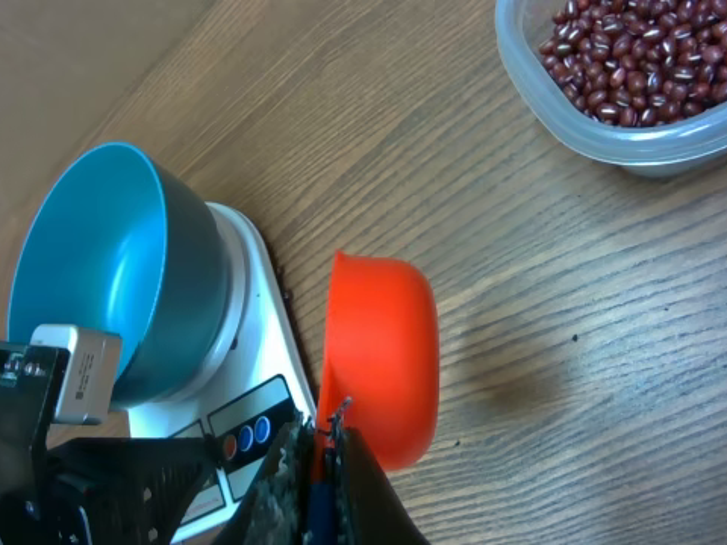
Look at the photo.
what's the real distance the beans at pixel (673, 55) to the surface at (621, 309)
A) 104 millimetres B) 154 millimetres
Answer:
A
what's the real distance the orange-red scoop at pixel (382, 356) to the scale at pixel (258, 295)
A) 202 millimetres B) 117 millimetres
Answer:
A
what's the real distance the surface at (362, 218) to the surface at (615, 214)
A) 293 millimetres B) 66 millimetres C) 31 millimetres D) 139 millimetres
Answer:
D
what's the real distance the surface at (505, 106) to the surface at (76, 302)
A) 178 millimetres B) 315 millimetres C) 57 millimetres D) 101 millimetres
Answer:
B
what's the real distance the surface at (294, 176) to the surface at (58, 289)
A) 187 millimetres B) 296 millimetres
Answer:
A
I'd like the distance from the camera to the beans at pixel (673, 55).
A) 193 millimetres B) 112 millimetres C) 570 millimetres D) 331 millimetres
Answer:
A
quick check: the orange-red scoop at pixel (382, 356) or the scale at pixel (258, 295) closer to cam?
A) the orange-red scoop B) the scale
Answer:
A
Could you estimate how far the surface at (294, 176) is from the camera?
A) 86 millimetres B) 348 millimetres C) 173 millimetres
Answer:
B
